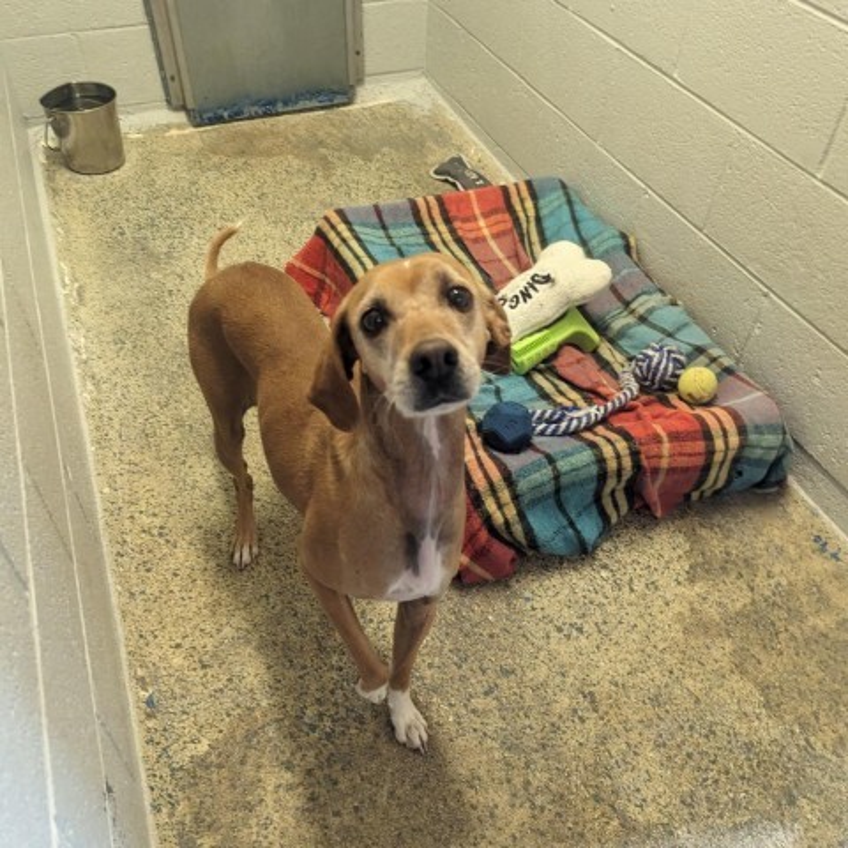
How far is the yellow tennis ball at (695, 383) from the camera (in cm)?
221.5
